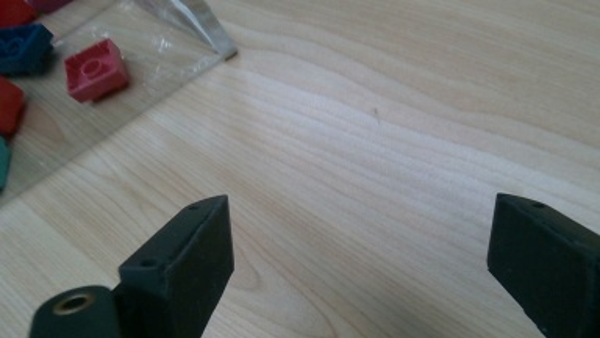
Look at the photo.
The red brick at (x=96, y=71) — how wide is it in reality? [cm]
My estimate is 3.4 cm.
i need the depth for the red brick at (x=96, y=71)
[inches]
Maybe 7.9 in.
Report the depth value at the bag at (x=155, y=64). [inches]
About 8.4 in.
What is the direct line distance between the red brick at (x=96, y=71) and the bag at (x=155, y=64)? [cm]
I get 3.3 cm.
